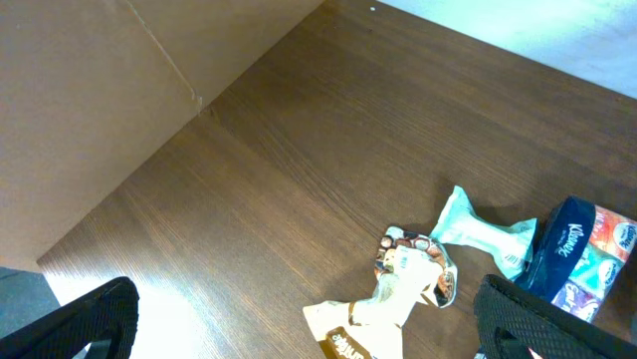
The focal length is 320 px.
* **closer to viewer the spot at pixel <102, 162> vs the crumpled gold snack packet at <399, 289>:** the crumpled gold snack packet at <399, 289>
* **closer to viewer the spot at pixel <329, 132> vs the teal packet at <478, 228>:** the teal packet at <478, 228>
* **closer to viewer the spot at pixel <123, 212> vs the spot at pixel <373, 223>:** the spot at pixel <373, 223>
